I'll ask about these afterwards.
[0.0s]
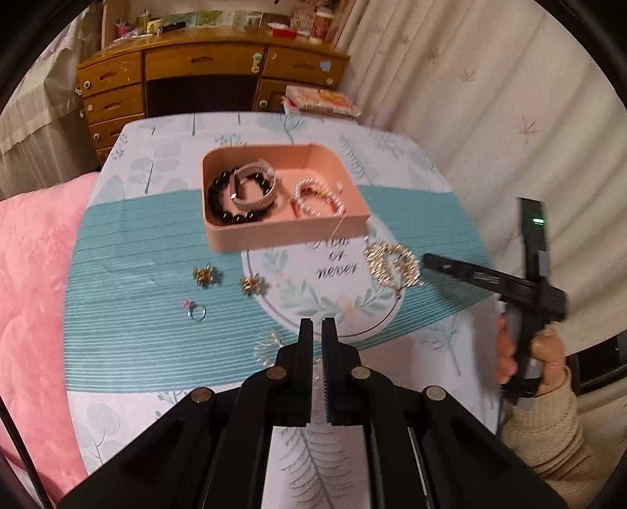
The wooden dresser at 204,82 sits 70.7 centimeters from the camera.
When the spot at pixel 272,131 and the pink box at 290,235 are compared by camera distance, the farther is the spot at pixel 272,131.
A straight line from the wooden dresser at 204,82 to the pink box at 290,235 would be 95.2 centimeters long.
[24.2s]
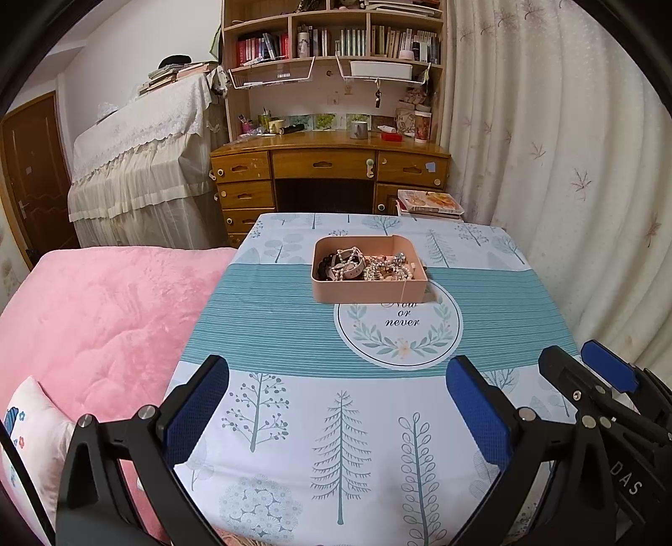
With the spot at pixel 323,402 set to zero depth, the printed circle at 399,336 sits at 7.0 centimeters.
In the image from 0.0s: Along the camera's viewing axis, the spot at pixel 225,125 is 34.9 centimeters out.
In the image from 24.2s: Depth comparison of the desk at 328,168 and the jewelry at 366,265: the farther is the desk.
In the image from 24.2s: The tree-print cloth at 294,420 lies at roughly 27.1 centimeters from the camera.
